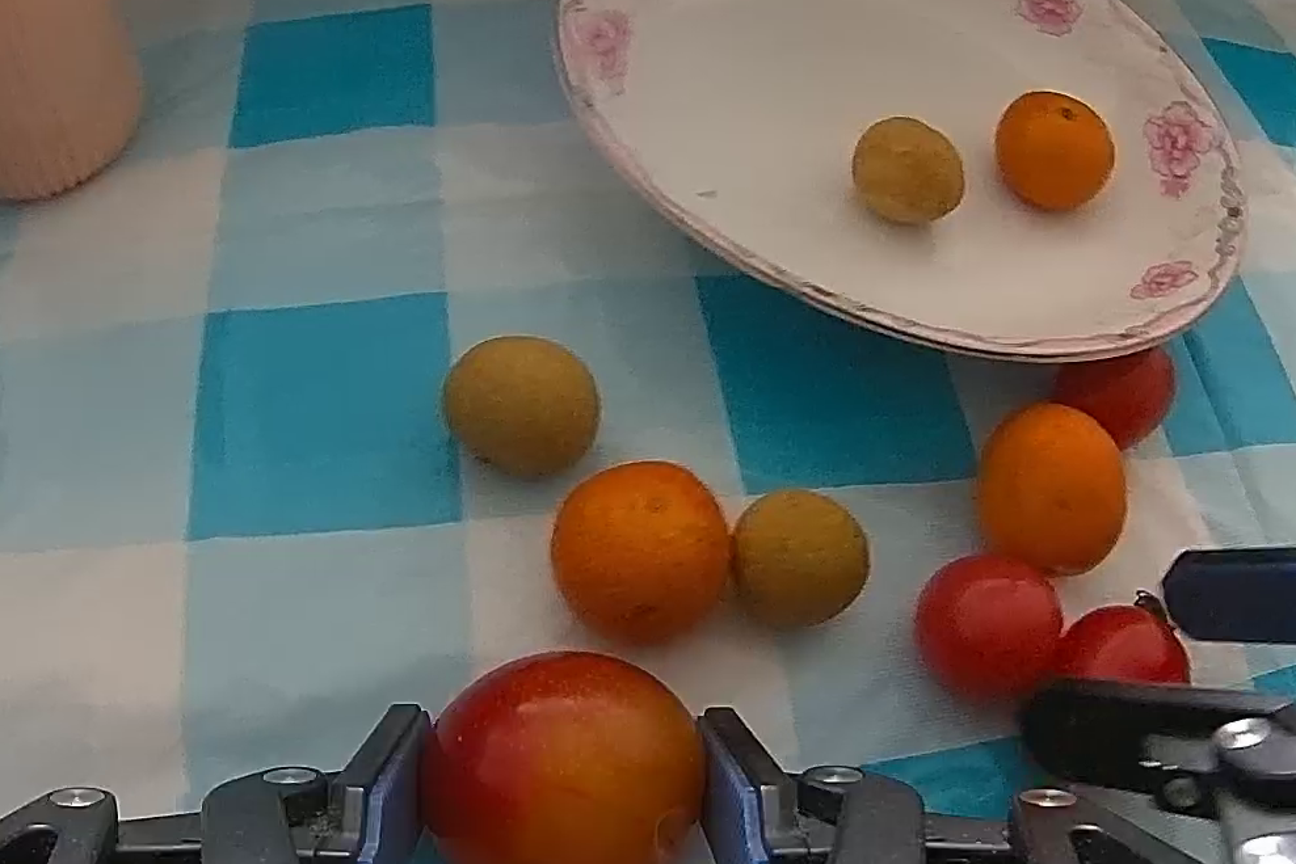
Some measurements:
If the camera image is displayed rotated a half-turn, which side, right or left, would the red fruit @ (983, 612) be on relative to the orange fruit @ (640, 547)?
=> left
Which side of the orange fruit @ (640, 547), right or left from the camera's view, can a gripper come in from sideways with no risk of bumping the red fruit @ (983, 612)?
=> left
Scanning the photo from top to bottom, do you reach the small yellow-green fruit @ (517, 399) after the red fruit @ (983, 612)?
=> no
